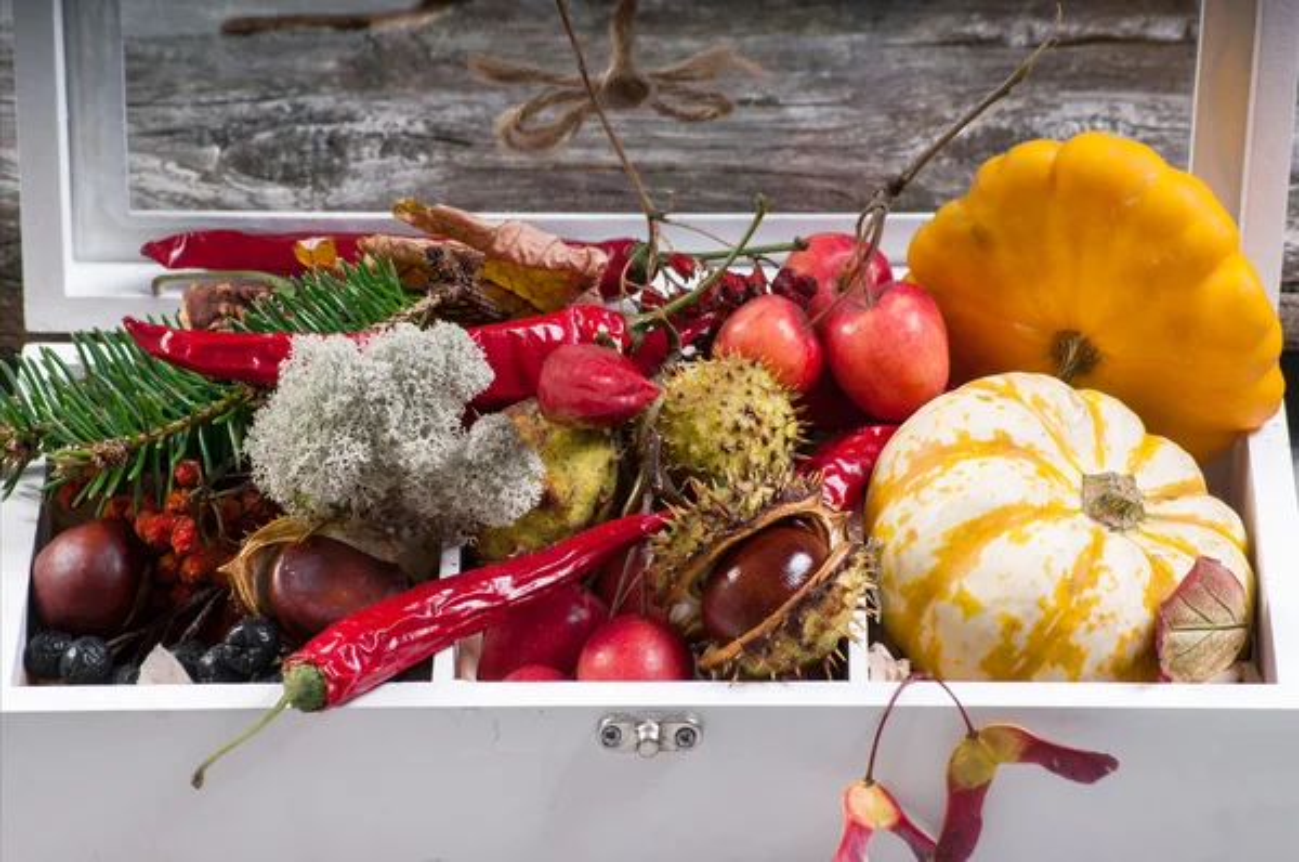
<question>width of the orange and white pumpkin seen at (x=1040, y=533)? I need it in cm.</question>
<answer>8.6 cm</answer>
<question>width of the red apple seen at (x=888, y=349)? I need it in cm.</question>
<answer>3.0 cm</answer>
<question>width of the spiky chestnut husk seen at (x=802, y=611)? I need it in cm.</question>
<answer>4.6 cm</answer>
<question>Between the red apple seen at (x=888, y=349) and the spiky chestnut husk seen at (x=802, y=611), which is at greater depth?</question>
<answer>the red apple</answer>
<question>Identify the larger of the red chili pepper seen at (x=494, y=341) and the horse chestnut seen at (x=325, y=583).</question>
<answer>the red chili pepper</answer>
